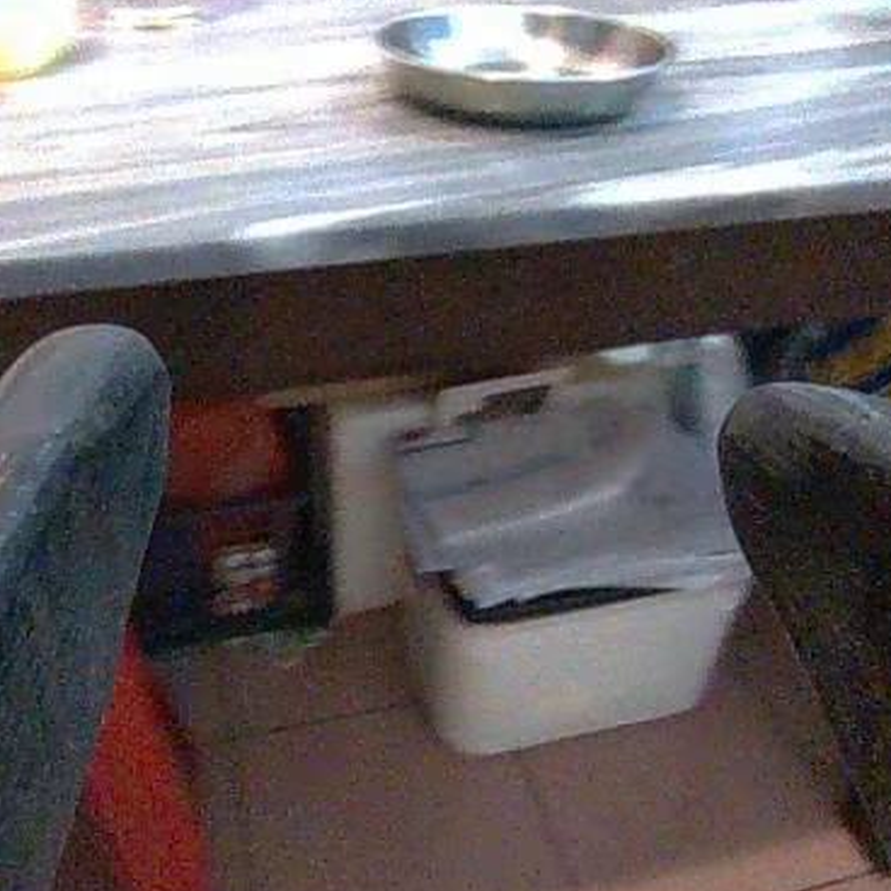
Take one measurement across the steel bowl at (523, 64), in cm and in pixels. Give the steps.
Actual size ≈ 13.2 cm
Endpoints: (387, 55), (657, 73)
Size in the image = √((657 − 387)² + (73 − 55)²) = 271 px
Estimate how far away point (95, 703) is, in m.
0.082
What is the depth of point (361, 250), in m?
0.388
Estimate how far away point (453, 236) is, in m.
0.396
